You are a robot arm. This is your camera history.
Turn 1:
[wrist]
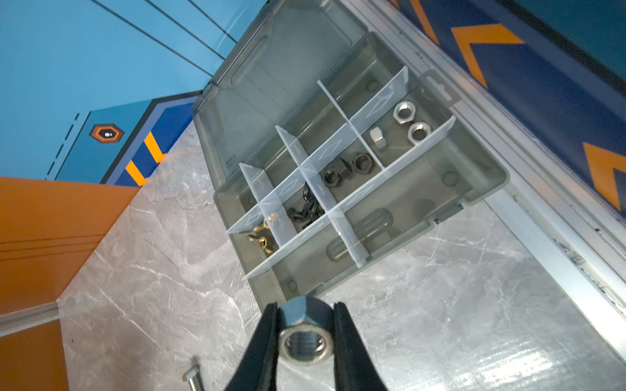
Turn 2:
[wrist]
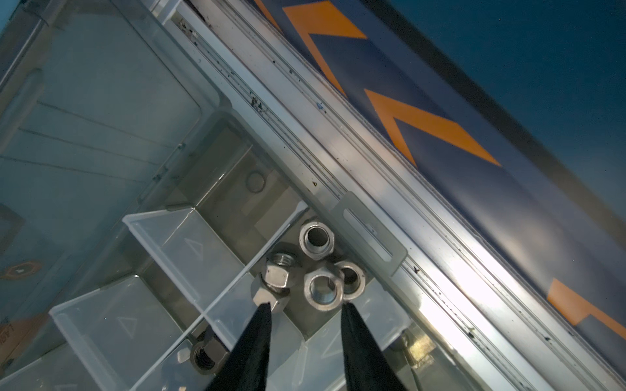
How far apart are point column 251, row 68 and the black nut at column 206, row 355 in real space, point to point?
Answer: 9.0 inches.
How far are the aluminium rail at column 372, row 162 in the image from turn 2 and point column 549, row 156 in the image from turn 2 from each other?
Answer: 5.0 inches.
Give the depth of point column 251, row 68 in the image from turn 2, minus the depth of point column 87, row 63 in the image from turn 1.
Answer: -3.6 inches.
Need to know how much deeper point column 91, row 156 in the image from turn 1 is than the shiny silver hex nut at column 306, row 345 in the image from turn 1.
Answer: 12.6 inches.
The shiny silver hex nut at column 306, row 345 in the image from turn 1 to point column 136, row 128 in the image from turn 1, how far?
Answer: 19.1 inches.
